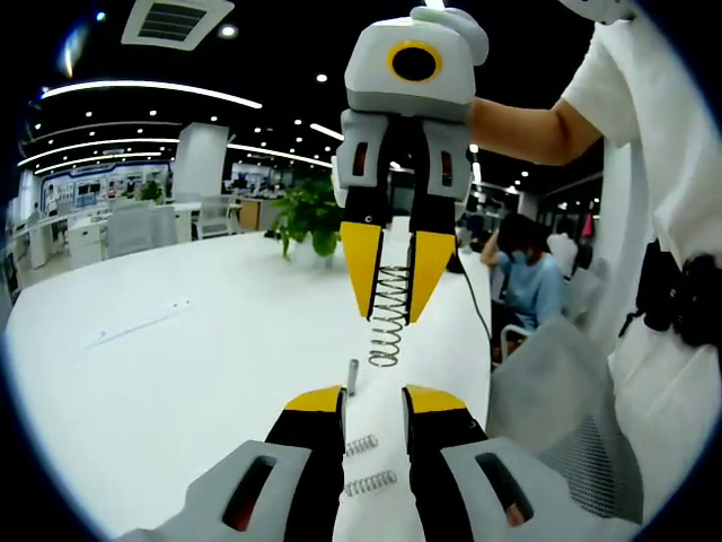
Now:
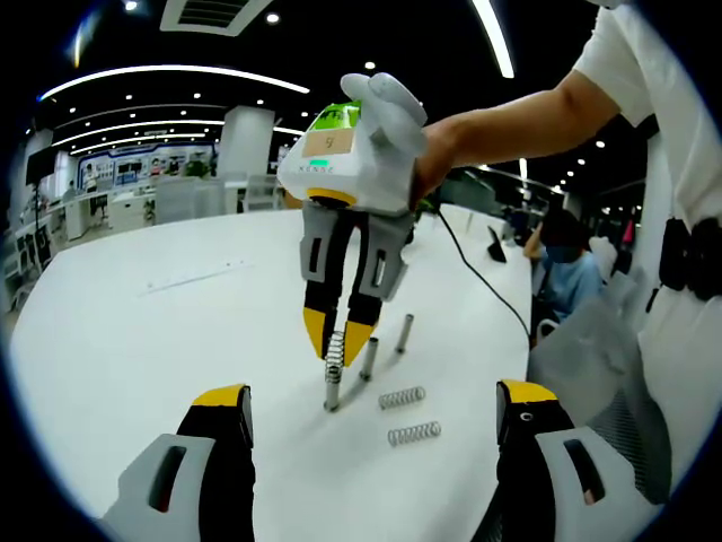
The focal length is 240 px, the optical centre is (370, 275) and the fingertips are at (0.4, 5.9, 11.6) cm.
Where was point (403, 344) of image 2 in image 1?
[352, 389]
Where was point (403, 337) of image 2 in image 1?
[350, 382]
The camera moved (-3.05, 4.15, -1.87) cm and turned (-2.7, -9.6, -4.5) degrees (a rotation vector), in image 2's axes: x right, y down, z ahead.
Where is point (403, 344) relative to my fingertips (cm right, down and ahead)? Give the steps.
Match in image 1: (352, 389)
Lens distortion: too large to triangulate
Depth by eye ≈ 32.2 cm
Right of the camera ≈ 4.6 cm
Down from the camera ≈ 9.7 cm
From the fingertips = (right, down, depth) − fingertips = (4.6, 9.7, 32.2) − (0.4, 5.9, 11.6) = (4.2, 3.8, 20.6) cm
Between the fingers? no
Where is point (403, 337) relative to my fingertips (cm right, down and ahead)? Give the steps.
Match in image 1: (350, 382)
Lens distortion: too large to triangulate
Depth by eye ≈ 31.7 cm
Right of the camera ≈ 4.5 cm
Down from the camera ≈ 8.4 cm
From the fingertips = (right, down, depth) − fingertips = (4.5, 8.4, 31.7) − (0.4, 5.9, 11.6) = (4.1, 2.5, 20.1) cm
Between the fingers? no
